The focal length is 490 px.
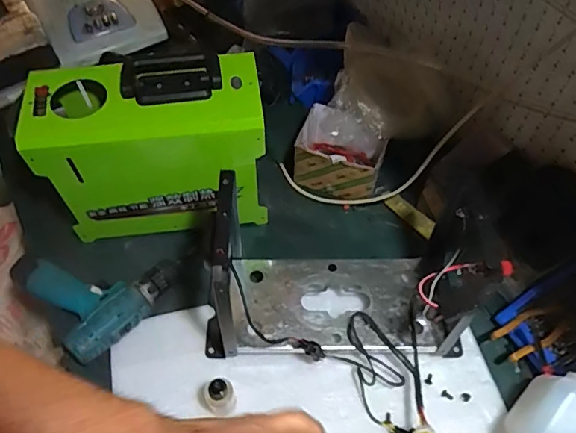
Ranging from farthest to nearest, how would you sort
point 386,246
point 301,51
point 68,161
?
point 301,51
point 386,246
point 68,161

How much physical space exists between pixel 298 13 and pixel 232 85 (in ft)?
1.531

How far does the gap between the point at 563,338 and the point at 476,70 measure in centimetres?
42.7

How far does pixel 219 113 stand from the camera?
24.56 inches

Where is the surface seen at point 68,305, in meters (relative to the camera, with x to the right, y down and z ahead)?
(-0.309, 0.125, 0.690)

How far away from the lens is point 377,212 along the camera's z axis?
82.7 cm

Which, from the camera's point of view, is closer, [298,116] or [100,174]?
[100,174]

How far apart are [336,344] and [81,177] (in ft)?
1.335

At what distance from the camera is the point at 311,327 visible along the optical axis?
0.671 metres

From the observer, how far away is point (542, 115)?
729mm

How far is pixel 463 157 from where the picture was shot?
784 millimetres

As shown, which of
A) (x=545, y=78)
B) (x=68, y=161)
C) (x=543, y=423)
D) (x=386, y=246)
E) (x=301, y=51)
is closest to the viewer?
(x=543, y=423)

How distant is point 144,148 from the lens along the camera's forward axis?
0.625 meters

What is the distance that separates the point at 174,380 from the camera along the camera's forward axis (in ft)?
2.196

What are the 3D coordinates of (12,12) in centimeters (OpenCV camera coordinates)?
(-51.7, -38.3, 92.1)

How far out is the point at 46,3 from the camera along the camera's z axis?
3.182 feet

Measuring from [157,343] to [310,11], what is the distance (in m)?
0.727

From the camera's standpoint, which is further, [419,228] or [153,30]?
[153,30]

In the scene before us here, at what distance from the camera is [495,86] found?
0.769 m

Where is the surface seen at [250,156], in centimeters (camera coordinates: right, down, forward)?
(-5.1, -8.2, 66.7)

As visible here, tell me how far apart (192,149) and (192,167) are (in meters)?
0.036

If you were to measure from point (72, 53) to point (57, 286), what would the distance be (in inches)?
19.65

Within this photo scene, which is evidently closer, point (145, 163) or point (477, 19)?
point (145, 163)
